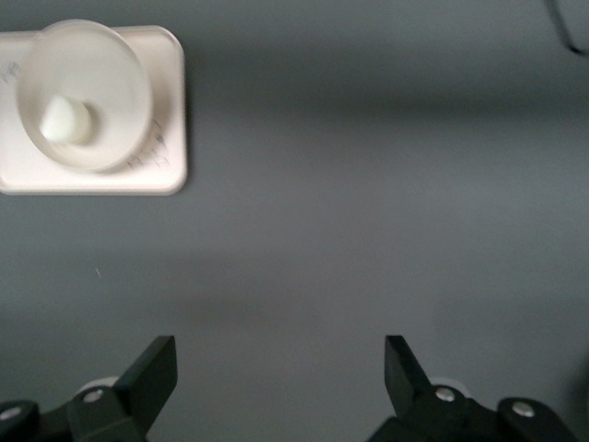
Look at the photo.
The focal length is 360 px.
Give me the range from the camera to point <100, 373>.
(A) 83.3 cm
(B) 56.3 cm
B
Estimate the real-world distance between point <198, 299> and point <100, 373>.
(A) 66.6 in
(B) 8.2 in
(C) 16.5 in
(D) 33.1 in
B
